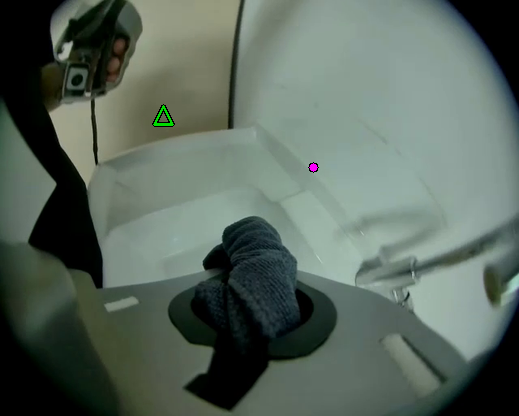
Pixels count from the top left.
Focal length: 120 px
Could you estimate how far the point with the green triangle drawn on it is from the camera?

38.7 centimeters.

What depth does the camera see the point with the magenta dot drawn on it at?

26.8 centimeters.

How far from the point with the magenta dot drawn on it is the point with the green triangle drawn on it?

63.4 centimeters.

